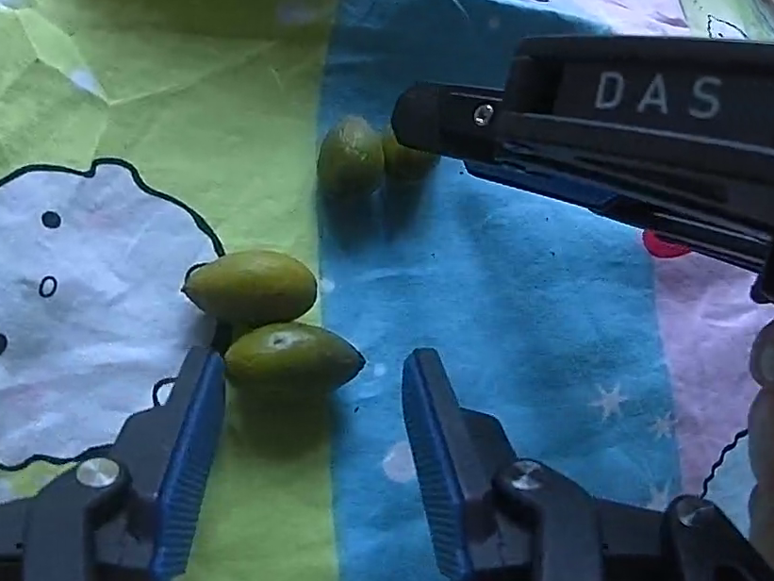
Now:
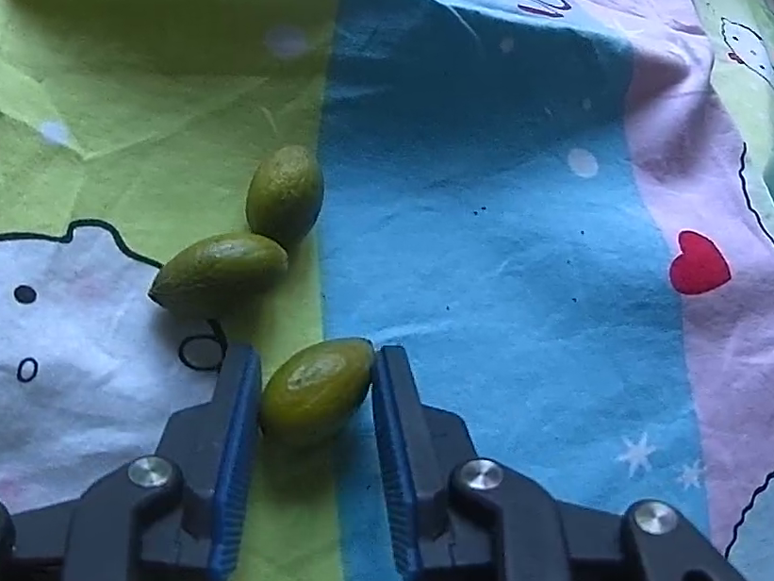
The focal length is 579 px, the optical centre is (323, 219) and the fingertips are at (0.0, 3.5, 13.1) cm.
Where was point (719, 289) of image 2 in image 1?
[690, 255]
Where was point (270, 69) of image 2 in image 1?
[278, 34]
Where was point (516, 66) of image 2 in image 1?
[501, 42]
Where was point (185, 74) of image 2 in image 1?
[201, 35]
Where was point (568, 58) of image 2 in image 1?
[551, 37]
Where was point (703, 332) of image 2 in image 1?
[674, 293]
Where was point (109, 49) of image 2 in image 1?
[134, 9]
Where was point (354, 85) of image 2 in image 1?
[354, 52]
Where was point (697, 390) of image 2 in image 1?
[667, 346]
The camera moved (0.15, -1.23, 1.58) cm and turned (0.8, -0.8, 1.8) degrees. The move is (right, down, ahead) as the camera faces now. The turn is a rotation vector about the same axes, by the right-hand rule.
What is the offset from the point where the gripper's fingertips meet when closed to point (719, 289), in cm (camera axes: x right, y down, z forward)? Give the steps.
In image 1: (690, 255)
Lens distortion: too large to triangulate
Estimated depth ~ 16.5 cm
Right of the camera ~ 13.7 cm
Down from the camera ~ 2.4 cm
Offset = (right, down, depth) - fingertips = (13.7, 2.4, 16.5) - (0.0, 3.5, 13.1) = (13.7, -1.1, 3.4) cm
Between the fingers? no
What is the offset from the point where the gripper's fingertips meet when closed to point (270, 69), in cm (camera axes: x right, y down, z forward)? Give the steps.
In image 1: (278, 34)
Lens distortion: too large to triangulate
Estimated depth ~ 15.5 cm
Right of the camera = (x - centre x) * depth / focal length = (270 - 323) * 15.5 / 579 = -1.4 cm
Down from the camera = (y - centre y) * depth / focal length = (69 - 219) * 15.5 / 579 = -4.0 cm
Offset = (right, down, depth) - fingertips = (-1.4, -4.0, 15.5) - (0.0, 3.5, 13.1) = (-1.4, -7.5, 2.4) cm
Between the fingers? no
